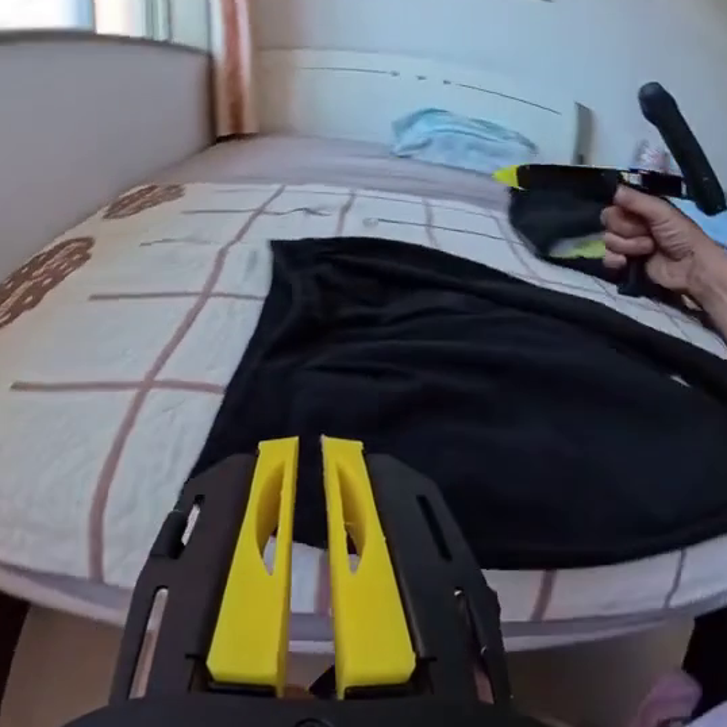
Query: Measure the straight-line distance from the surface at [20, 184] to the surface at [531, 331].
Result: Approximately 110.0 cm
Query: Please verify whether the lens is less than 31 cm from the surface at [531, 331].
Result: No
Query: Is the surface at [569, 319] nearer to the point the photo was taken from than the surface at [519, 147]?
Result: Yes
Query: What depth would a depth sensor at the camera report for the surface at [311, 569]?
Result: Approximately 27.6 cm
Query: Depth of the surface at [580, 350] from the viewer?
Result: Approximately 48.4 cm
